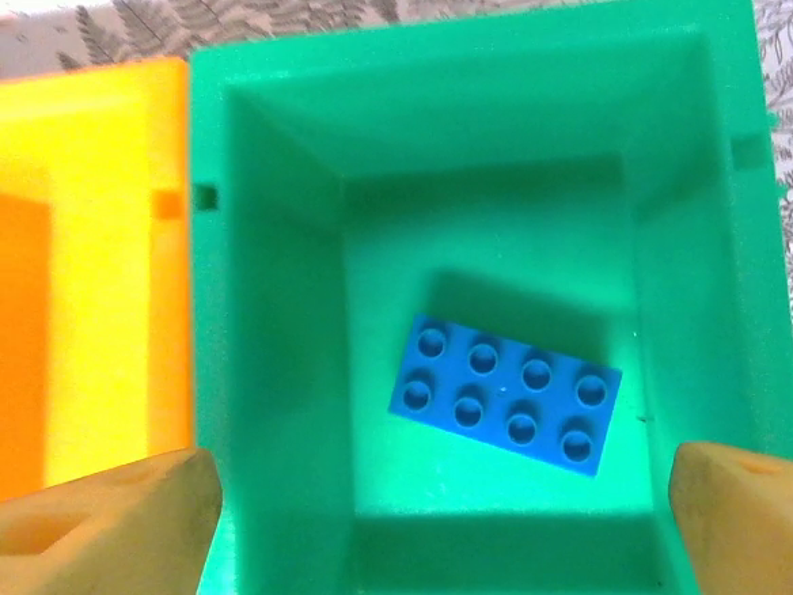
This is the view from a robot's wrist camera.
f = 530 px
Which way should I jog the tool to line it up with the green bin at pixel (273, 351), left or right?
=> Left
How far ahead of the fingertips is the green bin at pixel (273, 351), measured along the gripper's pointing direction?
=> 4 cm
